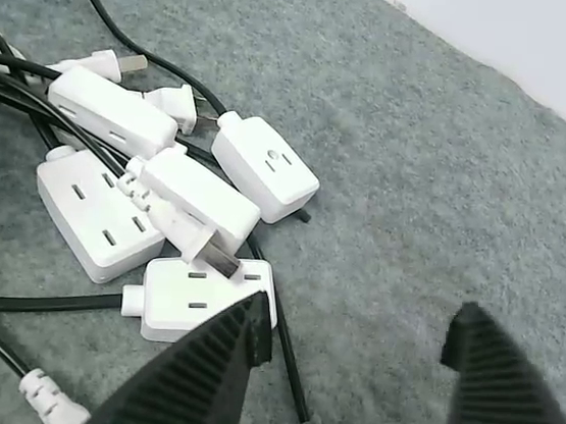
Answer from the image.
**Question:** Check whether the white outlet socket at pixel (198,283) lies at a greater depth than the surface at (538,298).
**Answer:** no

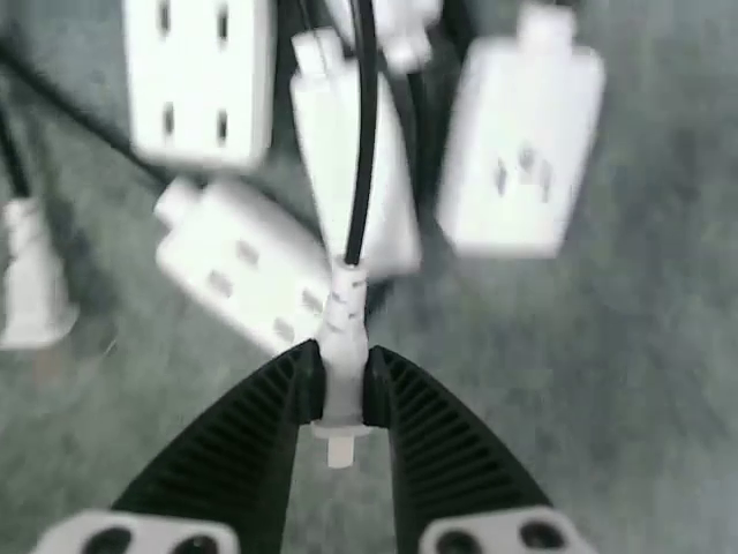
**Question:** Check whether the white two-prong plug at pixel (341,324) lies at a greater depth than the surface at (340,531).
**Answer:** no

